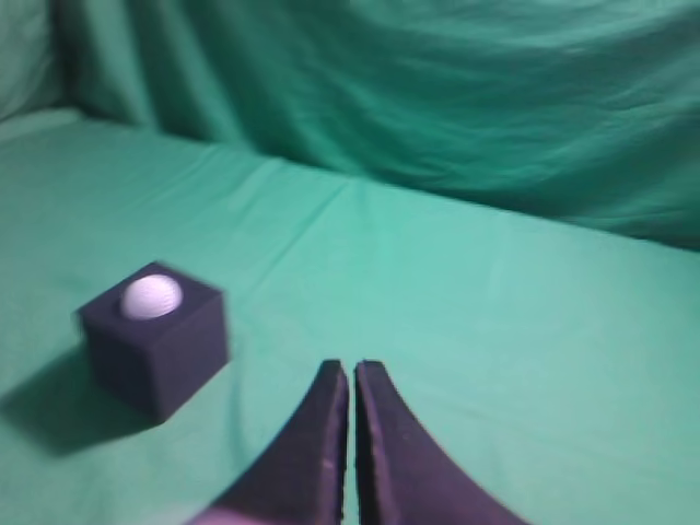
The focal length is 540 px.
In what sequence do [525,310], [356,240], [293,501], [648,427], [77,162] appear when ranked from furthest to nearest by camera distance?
1. [77,162]
2. [356,240]
3. [525,310]
4. [648,427]
5. [293,501]

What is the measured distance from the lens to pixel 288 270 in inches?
23.60

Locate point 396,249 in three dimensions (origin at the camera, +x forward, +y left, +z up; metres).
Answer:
(0.641, -0.053, -0.008)

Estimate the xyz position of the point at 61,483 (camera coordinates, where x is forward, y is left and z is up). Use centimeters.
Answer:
(38.4, 20.6, -17.1)

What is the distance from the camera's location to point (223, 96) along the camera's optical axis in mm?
865

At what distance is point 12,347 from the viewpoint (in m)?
0.50

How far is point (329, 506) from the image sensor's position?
0.07 metres

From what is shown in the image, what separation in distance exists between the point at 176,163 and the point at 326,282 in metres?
0.38

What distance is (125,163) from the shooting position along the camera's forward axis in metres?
0.82

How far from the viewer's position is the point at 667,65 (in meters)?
0.60

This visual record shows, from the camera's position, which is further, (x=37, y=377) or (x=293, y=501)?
(x=37, y=377)

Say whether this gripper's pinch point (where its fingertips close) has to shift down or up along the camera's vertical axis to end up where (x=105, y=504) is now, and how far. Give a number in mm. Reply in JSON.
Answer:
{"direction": "down", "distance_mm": 155}

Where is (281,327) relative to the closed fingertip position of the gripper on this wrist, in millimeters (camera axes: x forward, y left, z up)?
(403, 68, -57)

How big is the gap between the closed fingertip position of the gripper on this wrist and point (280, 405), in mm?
348

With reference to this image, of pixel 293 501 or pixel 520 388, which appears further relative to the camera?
pixel 520 388

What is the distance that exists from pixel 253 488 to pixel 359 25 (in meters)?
0.72

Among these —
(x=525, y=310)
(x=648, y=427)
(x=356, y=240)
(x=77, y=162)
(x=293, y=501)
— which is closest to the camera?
(x=293, y=501)

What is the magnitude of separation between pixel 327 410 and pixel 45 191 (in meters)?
0.78

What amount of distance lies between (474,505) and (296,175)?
0.75m

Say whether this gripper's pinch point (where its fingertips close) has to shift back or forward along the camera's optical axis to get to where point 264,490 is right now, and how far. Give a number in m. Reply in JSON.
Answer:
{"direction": "back", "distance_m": 0.052}

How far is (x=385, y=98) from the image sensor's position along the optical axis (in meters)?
0.75

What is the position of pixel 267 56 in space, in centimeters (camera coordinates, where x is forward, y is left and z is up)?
(79.6, 12.6, 27.6)

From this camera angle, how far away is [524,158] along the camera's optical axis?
28.04 inches

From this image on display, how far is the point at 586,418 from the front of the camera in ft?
1.46

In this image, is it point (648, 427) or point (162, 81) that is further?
point (162, 81)

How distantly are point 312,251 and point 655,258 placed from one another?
0.41m
